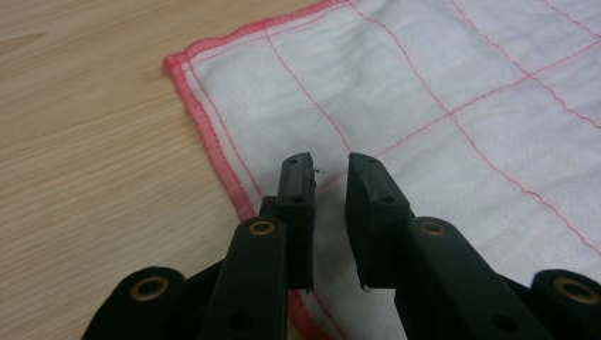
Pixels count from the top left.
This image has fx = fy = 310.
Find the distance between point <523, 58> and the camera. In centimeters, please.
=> From where the picture was taken, point <523, 58> is about 14 cm away.
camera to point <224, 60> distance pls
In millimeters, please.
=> In this image, the depth of point <224, 60> is roughly 144 mm.
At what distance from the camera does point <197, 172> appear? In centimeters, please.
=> In this image, the depth of point <197, 172> is roughly 12 cm.
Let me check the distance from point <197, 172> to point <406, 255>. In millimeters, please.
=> The segment joining point <197, 172> and point <406, 255> has a length of 84 mm.
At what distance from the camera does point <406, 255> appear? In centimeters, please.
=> The range from the camera to point <406, 255> is 7 cm.
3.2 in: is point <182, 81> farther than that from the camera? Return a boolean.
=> true
